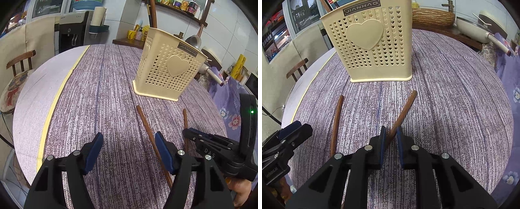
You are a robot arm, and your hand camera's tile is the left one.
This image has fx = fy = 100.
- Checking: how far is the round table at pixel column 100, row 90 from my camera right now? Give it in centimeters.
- 21.3 cm
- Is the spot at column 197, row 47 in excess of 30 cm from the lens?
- no
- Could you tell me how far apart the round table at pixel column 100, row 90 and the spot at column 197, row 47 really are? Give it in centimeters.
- 26.4 cm
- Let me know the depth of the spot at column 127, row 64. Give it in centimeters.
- 34.3 cm
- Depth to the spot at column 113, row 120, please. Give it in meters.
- 0.170 m
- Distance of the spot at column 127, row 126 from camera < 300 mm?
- yes
